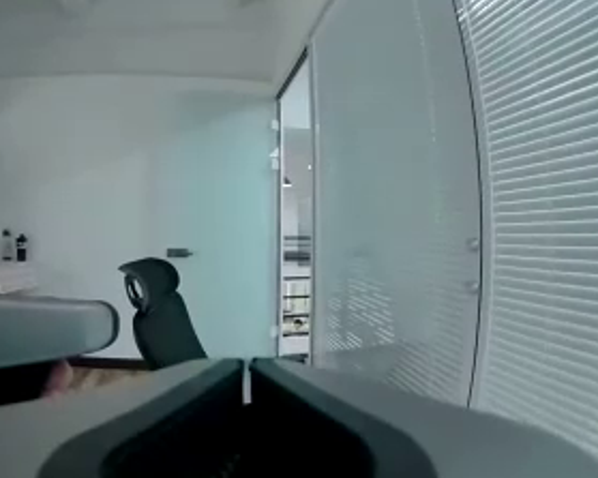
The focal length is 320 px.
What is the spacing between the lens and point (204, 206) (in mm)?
2605

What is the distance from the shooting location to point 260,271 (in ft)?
9.019

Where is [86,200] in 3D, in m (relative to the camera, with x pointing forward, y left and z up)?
(2.304, 1.738, 0.290)

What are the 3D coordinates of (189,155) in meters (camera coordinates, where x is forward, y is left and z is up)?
(2.569, 0.922, 0.705)

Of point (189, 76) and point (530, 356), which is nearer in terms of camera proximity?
point (530, 356)

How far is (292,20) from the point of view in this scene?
206.9 centimetres

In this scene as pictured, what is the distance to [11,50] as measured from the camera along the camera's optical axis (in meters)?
2.040

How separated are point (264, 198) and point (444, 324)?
2111 millimetres

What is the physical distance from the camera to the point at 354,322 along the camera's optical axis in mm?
1390

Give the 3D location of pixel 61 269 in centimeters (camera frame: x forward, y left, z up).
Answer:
(223.7, 192.6, -29.1)

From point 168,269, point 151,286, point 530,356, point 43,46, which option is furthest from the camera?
point 43,46

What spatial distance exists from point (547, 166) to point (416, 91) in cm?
51.8

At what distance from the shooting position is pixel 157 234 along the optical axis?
2485 millimetres

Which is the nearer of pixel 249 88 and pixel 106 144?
pixel 106 144

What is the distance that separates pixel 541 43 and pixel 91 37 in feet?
11.012

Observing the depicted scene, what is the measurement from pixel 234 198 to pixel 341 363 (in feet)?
5.527

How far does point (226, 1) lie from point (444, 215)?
310.8cm

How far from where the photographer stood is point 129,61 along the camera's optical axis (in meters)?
2.410

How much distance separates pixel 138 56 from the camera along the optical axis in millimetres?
2434

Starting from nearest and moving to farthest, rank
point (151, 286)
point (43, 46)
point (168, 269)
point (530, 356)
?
point (530, 356), point (151, 286), point (168, 269), point (43, 46)

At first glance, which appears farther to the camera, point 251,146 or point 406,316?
point 251,146

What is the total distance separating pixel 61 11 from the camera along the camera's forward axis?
2.179 metres

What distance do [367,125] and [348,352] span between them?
978 millimetres
